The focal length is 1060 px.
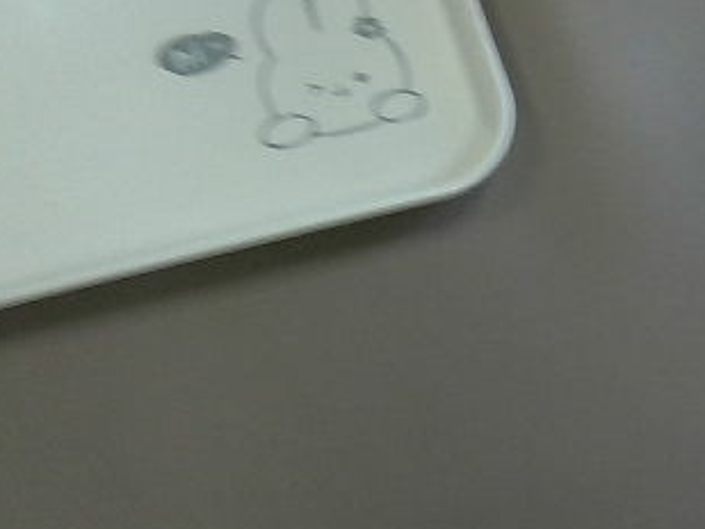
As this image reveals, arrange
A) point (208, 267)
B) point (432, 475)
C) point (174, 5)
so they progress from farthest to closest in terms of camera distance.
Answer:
point (174, 5) > point (208, 267) > point (432, 475)

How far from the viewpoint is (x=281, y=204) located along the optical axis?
1.243 feet

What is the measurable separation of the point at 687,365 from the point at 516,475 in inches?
2.78

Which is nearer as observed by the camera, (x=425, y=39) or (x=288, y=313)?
(x=288, y=313)

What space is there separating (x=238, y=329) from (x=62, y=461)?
2.68 inches

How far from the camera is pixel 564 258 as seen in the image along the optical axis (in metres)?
0.370

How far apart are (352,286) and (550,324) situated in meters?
0.070

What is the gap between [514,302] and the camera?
1.201 ft

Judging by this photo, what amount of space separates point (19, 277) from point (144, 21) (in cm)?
10.3

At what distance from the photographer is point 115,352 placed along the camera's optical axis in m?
0.367

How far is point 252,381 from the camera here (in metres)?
0.363

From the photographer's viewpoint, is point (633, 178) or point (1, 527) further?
point (633, 178)

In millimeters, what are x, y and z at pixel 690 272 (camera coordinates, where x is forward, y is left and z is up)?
(366, -120, -3)

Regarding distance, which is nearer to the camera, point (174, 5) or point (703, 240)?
point (703, 240)

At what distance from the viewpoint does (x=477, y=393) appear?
357 millimetres

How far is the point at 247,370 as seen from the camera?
364 millimetres

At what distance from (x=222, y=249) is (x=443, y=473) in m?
0.106

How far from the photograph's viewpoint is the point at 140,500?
1.158 ft

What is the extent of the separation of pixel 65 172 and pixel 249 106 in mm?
67

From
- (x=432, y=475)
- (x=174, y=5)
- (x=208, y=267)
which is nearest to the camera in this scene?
(x=432, y=475)

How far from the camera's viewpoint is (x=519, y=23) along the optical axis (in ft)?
1.303

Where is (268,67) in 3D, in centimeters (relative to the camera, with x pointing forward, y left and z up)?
(39.5, 3.1, 7.3)

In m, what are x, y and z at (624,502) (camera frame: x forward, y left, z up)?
(0.345, -0.089, -0.079)
